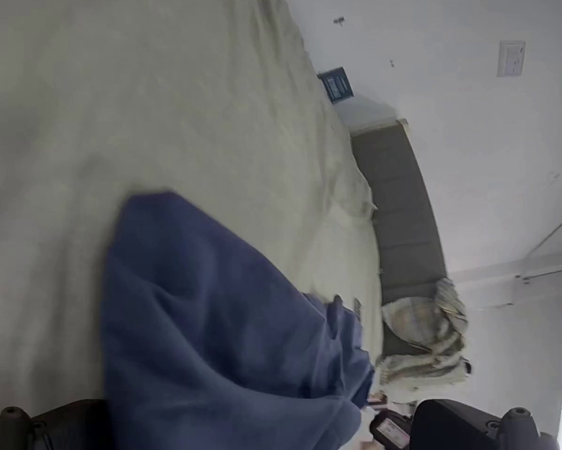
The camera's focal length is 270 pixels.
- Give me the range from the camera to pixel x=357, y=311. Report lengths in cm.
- 62.2 centimetres.
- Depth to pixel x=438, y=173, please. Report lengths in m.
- 1.709 metres.
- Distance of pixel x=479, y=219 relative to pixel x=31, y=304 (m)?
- 3.147 metres.
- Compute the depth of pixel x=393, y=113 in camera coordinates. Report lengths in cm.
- 125.9 centimetres.
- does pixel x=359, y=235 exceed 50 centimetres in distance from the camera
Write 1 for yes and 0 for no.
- 1
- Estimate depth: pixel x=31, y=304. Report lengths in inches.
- 2.3 inches.
